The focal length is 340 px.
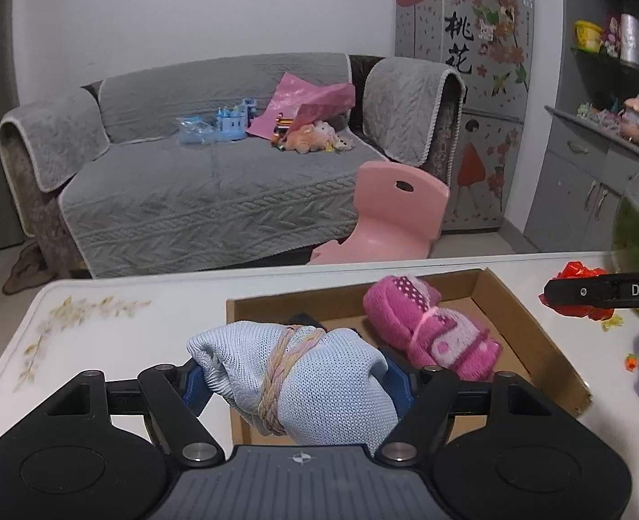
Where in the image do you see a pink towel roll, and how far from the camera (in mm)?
(431, 334), 288 mm

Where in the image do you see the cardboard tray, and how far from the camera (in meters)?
(532,328), 0.311 meters

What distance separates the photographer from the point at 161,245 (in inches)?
40.37

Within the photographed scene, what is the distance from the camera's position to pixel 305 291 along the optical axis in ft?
1.162

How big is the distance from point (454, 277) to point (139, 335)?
1.282 feet

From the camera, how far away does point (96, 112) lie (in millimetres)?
1142

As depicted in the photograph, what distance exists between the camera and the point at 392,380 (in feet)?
0.370

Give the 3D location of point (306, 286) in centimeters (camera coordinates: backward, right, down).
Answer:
(-43.5, -1.7, 3.5)

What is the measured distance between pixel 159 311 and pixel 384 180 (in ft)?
2.224

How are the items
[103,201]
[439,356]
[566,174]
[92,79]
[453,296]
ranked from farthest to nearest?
[92,79] > [566,174] > [103,201] > [453,296] > [439,356]

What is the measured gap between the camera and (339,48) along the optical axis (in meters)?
1.402

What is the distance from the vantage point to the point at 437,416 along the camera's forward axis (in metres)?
0.073

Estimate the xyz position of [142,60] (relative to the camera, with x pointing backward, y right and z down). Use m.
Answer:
(-1.236, -0.820, -0.957)

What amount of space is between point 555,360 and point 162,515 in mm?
362

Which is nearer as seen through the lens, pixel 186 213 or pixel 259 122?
pixel 186 213

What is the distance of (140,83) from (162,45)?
0.225 metres

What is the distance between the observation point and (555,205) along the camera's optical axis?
3.729ft

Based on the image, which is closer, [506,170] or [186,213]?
[186,213]

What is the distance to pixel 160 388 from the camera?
0.083m
